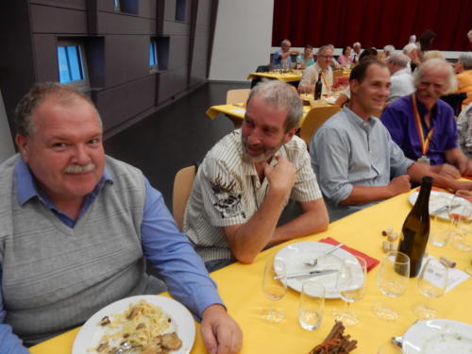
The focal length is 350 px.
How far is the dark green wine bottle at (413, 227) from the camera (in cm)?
140.3
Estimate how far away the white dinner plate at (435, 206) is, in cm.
193.7
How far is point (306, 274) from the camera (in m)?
1.291
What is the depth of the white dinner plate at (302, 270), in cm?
136.6
